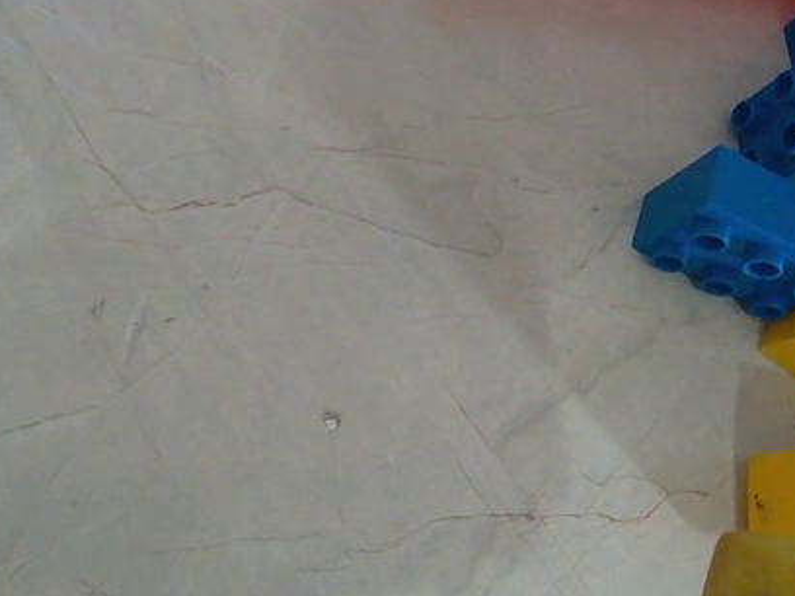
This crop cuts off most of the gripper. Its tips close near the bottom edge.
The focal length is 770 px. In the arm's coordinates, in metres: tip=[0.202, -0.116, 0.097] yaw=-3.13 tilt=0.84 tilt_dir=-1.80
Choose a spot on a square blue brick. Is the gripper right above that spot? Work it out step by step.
Square blue brick: pixel (735, 226)
Spot straight below the gripper: (224, 575)
Error right in the picture ≈ 0.121 m
Error up in the picture ≈ 0.080 m
Picture right, in the arm's axes = (cos(yaw), sin(yaw)) = (cos(-3.13), sin(-3.13)) = (-1.000, -0.012)
Picture up, in the arm's axes = (-sin(yaw), cos(yaw)) = (0.012, -1.000)
Move = error right × picture right + error up × picture up = 0.121 × (-1.000, -0.012) + 0.080 × (0.012, -1.000) = (-0.120, -0.081) m
Goal = tip + move = (0.202, -0.116) + (-0.120, -0.081) = (0.082, -0.197) m
Length of the move = √((-0.120)² + (-0.081)²) = 0.145 m
Lined up (within 0.02 m)? 0.145 ≥ 0.02, so no
